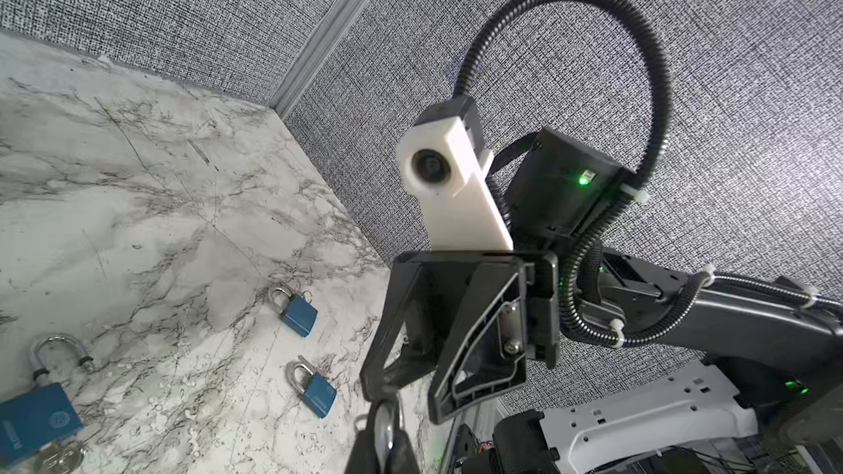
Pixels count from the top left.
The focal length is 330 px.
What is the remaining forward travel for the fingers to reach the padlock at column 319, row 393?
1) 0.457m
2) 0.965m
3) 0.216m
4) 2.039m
3
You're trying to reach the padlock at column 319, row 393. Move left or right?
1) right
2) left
2
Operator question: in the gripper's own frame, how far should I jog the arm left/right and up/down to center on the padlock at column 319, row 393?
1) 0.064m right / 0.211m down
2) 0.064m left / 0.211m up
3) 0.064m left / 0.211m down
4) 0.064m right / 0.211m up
3
